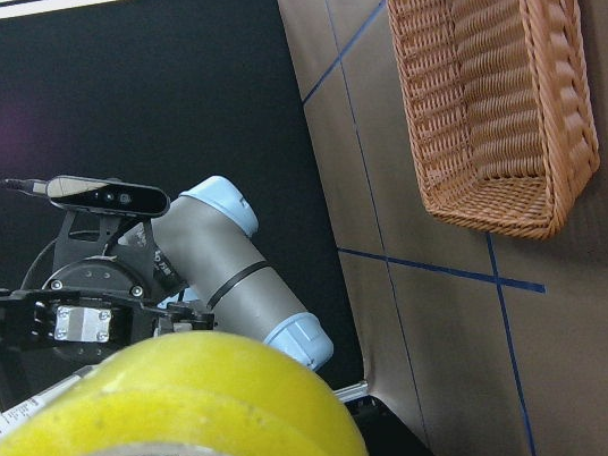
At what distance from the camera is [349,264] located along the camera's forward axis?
4.331ft

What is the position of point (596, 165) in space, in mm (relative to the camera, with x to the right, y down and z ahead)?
(236, -51, 423)

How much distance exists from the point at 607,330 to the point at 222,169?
1.052m

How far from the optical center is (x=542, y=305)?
55.2cm

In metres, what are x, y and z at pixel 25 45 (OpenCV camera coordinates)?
(-0.672, -0.440, 1.281)

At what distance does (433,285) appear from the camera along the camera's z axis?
828mm

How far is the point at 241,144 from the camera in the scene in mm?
1373

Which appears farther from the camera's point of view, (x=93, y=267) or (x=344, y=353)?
(x=344, y=353)

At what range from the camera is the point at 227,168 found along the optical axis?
136.9cm

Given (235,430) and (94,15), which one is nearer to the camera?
(235,430)

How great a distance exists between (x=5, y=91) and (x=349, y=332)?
105.9 centimetres

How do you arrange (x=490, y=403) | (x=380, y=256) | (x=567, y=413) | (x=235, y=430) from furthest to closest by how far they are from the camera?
(x=380, y=256)
(x=490, y=403)
(x=567, y=413)
(x=235, y=430)

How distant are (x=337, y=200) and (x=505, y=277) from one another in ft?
2.316

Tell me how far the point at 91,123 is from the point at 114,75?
0.430 ft

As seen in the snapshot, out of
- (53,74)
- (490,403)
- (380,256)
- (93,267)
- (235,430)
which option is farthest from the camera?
(53,74)

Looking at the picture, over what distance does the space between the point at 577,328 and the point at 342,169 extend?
73.4 cm

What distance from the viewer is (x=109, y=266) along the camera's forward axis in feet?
1.343

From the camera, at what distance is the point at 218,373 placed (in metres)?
0.111

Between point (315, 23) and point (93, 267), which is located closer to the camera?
point (93, 267)

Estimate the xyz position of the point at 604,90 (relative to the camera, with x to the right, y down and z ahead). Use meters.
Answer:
(0.231, -0.106, 0.404)

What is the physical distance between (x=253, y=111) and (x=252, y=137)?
6.7 centimetres

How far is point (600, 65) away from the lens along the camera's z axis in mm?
401

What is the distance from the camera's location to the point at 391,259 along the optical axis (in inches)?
39.14
